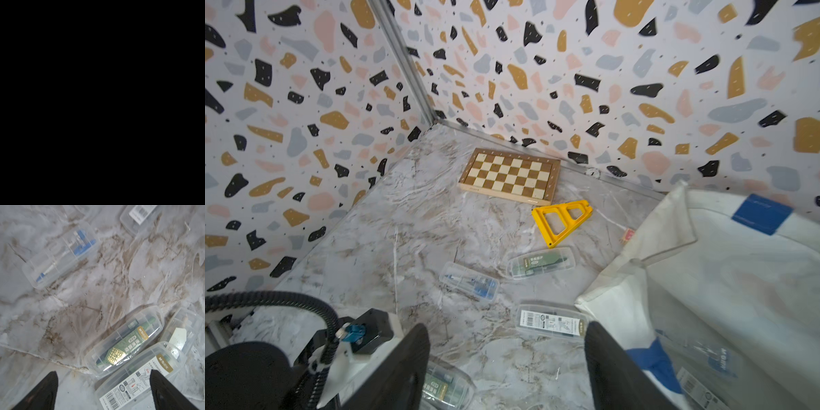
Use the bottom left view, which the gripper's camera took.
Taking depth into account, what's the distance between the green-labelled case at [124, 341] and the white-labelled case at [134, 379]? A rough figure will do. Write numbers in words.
Forty-eight millimetres

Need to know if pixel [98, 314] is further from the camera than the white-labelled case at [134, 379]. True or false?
True

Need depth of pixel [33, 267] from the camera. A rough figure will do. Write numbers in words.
One hundred ninety-eight millimetres

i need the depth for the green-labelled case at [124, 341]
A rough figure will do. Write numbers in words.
One hundred seventy-one millimetres

